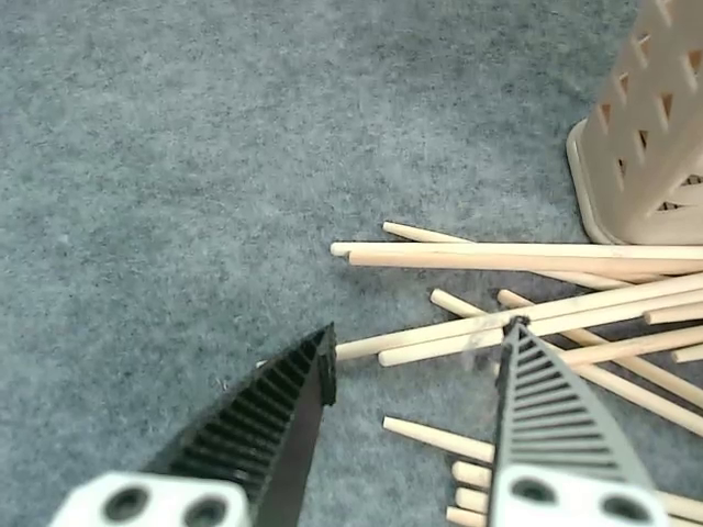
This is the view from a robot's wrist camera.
true distance point <66, 111> to point <57, 123>: 0.8 cm
relative depth point <294, 261> wrt point <275, 456>: 11.4 cm
farther object (point <613, 78> | point <57, 123>): Point <57, 123>
sensor-to-point <55, 100> distance: 25.0 cm
far object point <66, 111> vs point <170, 316>: Point <66, 111>
estimated 3D distance, point <170, 316> to point <275, 456>: 12.2 cm
